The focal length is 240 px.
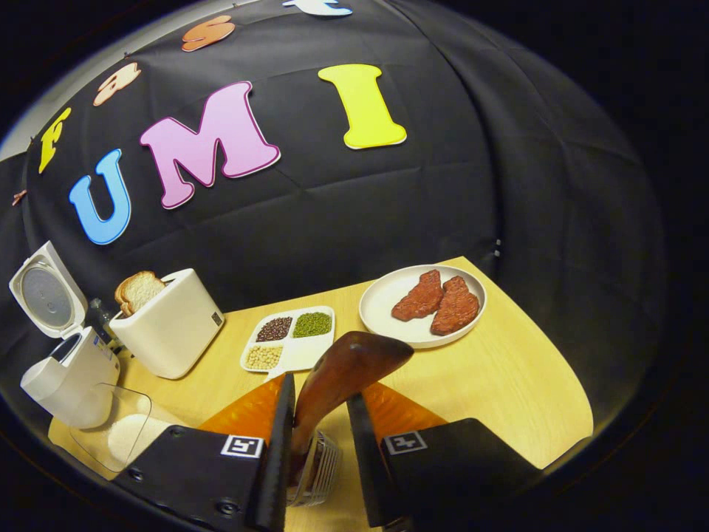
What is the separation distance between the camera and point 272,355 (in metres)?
0.331

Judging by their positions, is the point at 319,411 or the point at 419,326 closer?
the point at 319,411

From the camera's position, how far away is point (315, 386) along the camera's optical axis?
0.096 metres

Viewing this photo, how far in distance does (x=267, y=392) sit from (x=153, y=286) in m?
0.388

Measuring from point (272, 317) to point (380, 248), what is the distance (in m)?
0.326

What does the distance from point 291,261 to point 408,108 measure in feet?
1.816

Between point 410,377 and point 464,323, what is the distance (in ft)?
0.367

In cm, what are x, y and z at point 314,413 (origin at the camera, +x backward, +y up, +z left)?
(-9.8, -8.5, 1.7)

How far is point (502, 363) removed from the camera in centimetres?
22.0

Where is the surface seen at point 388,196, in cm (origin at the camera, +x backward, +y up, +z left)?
(-55.3, 18.9, -8.8)

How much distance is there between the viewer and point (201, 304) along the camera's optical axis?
404mm

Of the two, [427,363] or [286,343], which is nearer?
[427,363]

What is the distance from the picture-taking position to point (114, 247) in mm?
475

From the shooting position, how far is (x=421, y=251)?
24.55 inches

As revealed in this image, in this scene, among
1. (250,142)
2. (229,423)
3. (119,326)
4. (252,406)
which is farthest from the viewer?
(250,142)

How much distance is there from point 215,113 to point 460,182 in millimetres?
668

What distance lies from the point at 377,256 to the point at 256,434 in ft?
1.847

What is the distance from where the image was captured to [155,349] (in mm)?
271

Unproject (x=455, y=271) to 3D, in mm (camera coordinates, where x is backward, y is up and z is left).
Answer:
(-396, -10, -181)

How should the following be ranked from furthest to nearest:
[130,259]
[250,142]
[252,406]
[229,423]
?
[130,259] > [250,142] > [252,406] > [229,423]

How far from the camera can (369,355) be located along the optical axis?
0.274 feet

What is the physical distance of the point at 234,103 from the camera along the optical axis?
39.4 cm

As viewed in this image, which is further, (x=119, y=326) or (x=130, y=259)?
(x=130, y=259)
